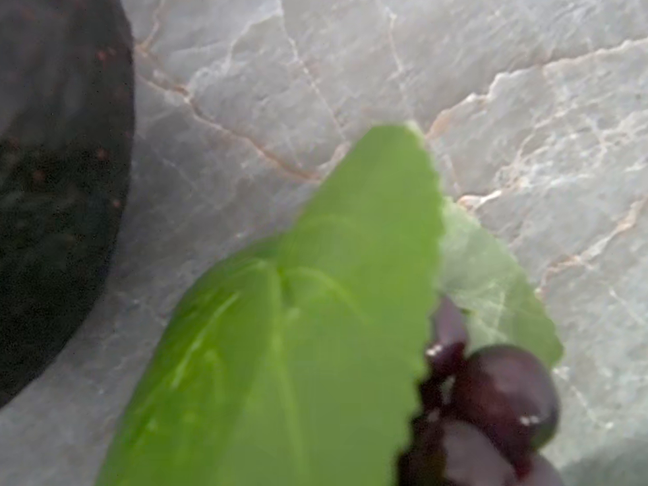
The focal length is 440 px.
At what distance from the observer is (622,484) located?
0.307ft

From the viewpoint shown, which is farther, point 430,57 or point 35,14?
point 430,57

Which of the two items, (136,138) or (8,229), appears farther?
(136,138)

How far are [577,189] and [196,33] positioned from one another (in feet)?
0.315

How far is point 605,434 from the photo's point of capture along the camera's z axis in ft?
0.312

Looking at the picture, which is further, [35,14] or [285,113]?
[285,113]

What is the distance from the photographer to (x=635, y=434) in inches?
3.73

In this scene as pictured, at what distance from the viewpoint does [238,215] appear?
106 mm

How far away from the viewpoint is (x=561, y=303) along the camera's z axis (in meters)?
0.099

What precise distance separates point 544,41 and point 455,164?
0.036 meters

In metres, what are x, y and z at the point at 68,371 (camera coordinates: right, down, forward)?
(-0.057, 0.028, 0.103)

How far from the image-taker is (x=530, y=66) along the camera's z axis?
10.6cm

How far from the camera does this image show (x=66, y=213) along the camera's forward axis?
7.5 centimetres

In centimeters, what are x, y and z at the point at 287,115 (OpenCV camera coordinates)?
(-0.8, -2.7, 10.8)

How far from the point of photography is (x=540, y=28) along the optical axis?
0.107 meters

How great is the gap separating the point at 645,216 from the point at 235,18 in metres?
0.107

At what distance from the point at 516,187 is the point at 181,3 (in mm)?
88

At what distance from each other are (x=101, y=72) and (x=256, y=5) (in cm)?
4.6

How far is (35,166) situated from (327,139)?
0.058 metres

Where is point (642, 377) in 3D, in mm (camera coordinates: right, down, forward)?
(76, 30, 96)

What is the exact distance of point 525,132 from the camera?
0.343 feet
